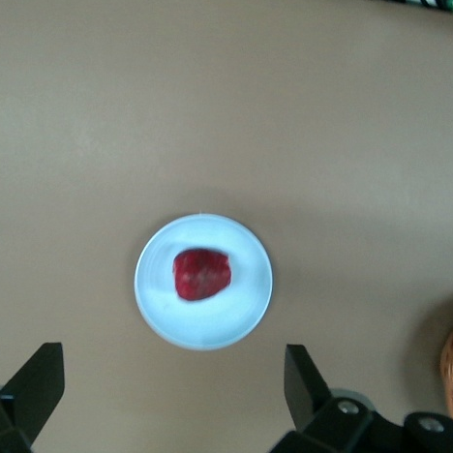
Does the blue plate located at [212, 322] measure less than 10 inches from side to side?
[A] No [B] Yes
[B]

